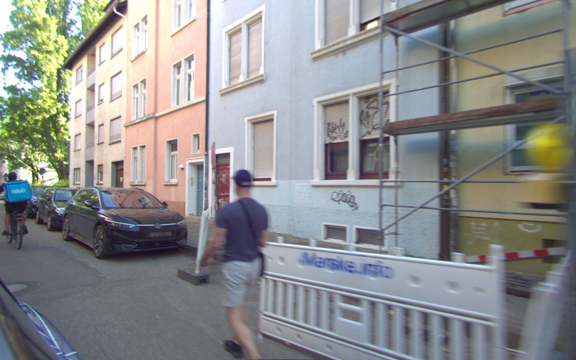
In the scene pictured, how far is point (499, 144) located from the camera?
5239mm

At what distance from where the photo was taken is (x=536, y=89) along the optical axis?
4.92 metres

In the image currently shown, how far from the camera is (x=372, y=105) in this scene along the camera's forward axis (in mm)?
6945

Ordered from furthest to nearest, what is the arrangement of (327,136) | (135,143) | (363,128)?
(135,143) → (327,136) → (363,128)

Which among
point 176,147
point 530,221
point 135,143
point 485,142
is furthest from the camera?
point 135,143

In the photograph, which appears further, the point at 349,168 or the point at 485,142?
the point at 349,168

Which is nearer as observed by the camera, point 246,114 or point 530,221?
point 530,221

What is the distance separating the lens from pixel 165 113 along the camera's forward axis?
14.0m

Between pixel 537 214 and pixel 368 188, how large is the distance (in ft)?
9.66

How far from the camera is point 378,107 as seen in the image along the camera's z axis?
679 centimetres

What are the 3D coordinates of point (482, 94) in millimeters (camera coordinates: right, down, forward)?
(3608, -1498, 5426)

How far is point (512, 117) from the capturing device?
482 centimetres

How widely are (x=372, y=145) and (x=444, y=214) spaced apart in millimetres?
2332

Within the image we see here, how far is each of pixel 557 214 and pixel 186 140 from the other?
11828mm

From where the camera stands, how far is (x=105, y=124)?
20.2 meters

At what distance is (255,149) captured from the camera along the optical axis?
9.94 m

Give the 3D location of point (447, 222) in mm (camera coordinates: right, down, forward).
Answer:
(3166, 823, 5779)

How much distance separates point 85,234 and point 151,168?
26.9ft

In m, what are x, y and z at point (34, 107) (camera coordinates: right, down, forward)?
(-28.16, -7.88, 33.78)

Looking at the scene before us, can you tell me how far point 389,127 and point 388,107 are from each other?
2.58 feet

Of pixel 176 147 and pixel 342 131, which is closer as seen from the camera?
pixel 342 131

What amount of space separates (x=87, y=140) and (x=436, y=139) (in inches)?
1008

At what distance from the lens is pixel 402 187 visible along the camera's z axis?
623 centimetres
